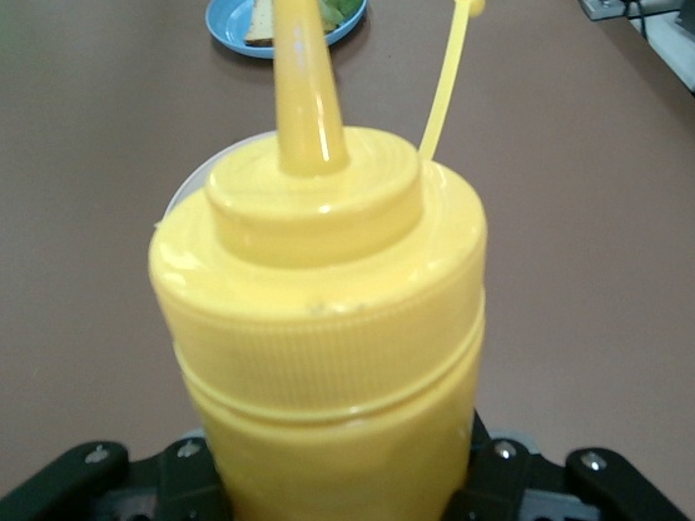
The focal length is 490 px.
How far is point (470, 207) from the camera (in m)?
0.081
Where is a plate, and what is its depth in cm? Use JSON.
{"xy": [229, 10], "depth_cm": 60.5}
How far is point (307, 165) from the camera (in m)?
0.073
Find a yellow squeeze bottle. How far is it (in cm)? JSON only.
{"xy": [318, 277], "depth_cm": 6.7}
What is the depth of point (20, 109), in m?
0.540
